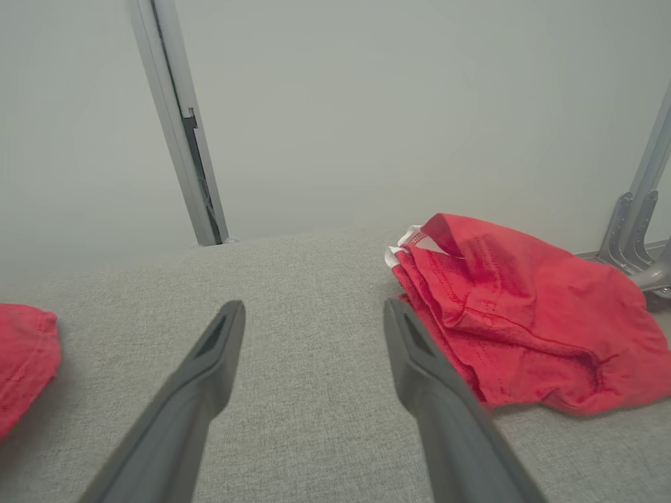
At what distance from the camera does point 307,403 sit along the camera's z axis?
0.210m

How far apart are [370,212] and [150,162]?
17.91 inches

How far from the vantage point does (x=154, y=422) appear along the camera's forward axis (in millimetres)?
60

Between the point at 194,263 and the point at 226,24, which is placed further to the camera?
the point at 226,24

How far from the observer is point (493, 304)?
0.221m

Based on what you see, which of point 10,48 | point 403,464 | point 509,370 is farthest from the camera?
point 10,48

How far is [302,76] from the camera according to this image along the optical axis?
0.638 meters

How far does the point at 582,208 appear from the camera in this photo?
2.888 feet

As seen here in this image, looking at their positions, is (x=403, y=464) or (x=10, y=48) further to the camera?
(x=10, y=48)

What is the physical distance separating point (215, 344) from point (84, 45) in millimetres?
694

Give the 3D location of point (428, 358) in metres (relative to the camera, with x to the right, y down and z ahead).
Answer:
(0.022, 0.026, 0.083)

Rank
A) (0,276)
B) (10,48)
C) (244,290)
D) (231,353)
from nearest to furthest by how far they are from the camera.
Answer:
1. (231,353)
2. (244,290)
3. (10,48)
4. (0,276)

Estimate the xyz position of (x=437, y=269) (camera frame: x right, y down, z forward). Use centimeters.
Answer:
(7.6, 1.4, 26.6)

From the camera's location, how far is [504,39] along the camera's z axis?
2.215 ft

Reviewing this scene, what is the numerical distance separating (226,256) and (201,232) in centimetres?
36.8

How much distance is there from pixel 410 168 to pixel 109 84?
1.896ft

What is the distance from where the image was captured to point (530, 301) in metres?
0.220

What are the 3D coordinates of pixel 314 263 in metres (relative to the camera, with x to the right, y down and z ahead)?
(-0.024, 0.013, 0.371)

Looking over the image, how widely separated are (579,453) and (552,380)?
3.9cm

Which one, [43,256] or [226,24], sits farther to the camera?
[43,256]

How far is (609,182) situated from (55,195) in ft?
3.942

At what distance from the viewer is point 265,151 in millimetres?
682

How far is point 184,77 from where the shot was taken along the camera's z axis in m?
0.603
